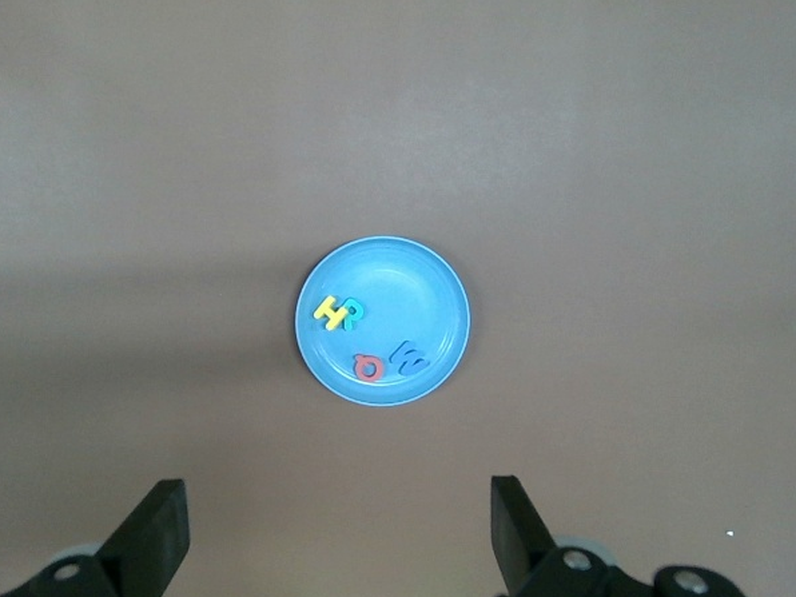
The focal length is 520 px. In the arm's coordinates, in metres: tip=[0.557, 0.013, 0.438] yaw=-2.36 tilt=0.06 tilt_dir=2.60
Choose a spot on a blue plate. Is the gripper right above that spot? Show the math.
Blue plate: pixel (381, 323)
Spot straight below the gripper: (355, 282)
Error right in the picture ~ 0.029 m
Error up in the picture ~ -0.050 m
Picture right, in the arm's axes = (cos(yaw), sin(yaw)) = (cos(-2.36), sin(-2.36)) = (-0.710, -0.704)
Picture up, in the arm's axes = (-sin(yaw), cos(yaw)) = (0.704, -0.710)
Move = error right * picture right + error up * picture up = 0.029 * (-0.710, -0.704) + (-0.050) * (0.704, -0.710) = (-0.056, 0.015) m
New position = tip + move = (0.557, 0.013) + (-0.056, 0.015) = (0.501, 0.028) m
Distance to move = sqrt((-0.056)**2 + 0.015**2) = 0.058 m
Lined up (within 0.02 m)? 0.058 >= 0.02, so no
